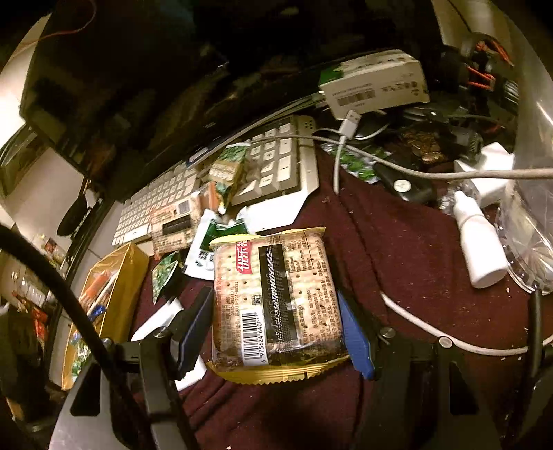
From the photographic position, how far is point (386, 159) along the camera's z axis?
5.64 inches

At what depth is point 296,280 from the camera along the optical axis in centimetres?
10.7

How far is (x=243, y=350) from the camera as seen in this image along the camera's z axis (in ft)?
0.30

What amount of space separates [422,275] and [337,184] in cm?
9.7

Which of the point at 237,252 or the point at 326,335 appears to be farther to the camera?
the point at 237,252

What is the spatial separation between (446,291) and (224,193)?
0.19 metres

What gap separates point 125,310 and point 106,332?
40mm

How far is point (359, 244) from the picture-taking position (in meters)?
0.13

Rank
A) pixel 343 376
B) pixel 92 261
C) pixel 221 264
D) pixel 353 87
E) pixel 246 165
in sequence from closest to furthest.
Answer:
pixel 343 376 → pixel 221 264 → pixel 353 87 → pixel 246 165 → pixel 92 261

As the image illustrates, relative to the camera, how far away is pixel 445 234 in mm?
95

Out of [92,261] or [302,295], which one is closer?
[302,295]

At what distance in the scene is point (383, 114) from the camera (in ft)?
0.53

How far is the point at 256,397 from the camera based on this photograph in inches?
3.97

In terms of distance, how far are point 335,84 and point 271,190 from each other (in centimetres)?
11.1

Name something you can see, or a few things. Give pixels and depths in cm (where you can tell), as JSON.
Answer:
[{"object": "white dropper bottle", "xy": [480, 246]}, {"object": "cracker packet", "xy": [277, 298], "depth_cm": 10.3}, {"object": "white cable", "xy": [432, 332]}]

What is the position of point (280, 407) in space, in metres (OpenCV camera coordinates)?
(0.003, 0.098, 0.091)

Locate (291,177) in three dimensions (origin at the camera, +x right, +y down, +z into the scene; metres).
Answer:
(0.014, -0.047, 0.175)

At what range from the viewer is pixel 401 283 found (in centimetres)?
10.0
